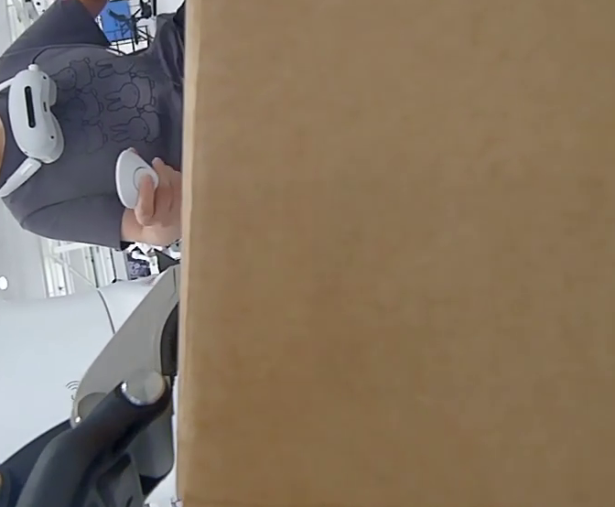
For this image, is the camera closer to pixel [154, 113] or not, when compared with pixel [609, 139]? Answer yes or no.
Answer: No
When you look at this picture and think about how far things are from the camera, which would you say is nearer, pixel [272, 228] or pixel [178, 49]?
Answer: Pixel [272, 228]
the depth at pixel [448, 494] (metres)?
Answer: About 0.053 meters
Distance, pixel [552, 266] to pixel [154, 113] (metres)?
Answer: About 0.803 meters
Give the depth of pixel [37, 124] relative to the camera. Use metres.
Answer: About 0.652 meters
